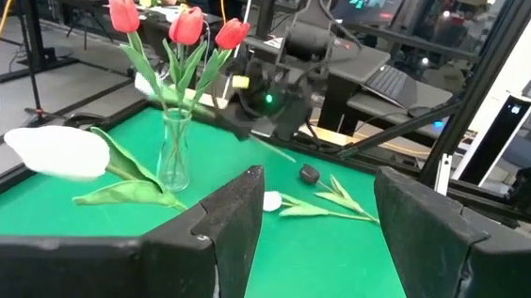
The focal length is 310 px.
Operator: Please say if the red tulip at 122,7 is on the left or right of the tool.
[A] right
[B] left
Robot: [B]
Operator: How far does the TCP still need to travel forward to reach the level of the red tulip at 122,7?
[A] 11.3 in
[B] 17.3 in
Robot: [A]
Operator: Up or down, in the image from the gripper's camera, to point the fingers at the red tulip at 122,7?
[A] down
[B] up
Robot: [B]
